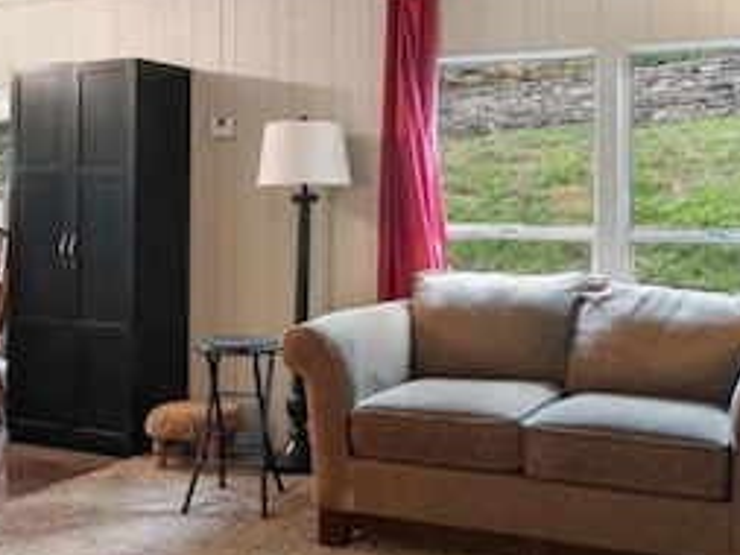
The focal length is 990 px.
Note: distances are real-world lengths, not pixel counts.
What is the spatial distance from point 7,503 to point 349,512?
1427mm

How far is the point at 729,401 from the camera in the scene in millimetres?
3408

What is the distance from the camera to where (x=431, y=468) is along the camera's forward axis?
11.0 ft

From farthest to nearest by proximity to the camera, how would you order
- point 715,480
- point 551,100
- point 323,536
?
point 551,100
point 323,536
point 715,480

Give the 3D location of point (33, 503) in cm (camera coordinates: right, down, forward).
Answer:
(-130, 86, 397)

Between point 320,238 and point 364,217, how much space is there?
9.6 inches

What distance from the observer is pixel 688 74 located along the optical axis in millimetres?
3984

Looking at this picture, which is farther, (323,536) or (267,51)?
(267,51)

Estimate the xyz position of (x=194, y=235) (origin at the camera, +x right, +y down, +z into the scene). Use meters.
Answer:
(-0.88, -0.23, 5.03)

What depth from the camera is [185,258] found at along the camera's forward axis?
197 inches

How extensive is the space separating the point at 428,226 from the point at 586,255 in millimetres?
688

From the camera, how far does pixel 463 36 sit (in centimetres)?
433

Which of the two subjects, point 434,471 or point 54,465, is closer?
point 434,471

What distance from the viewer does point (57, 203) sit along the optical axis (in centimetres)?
486

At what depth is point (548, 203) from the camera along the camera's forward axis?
4.31 metres

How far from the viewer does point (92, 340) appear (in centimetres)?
482

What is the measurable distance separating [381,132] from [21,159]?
6.11 feet

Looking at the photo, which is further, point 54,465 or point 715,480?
point 54,465

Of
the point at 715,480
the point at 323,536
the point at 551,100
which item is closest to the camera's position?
the point at 715,480

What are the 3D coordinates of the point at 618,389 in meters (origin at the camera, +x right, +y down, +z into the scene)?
(0.89, 0.39, 3.59)

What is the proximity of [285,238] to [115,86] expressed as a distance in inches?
42.9

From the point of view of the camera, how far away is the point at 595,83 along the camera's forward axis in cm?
414

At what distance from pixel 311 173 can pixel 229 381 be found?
4.21 ft
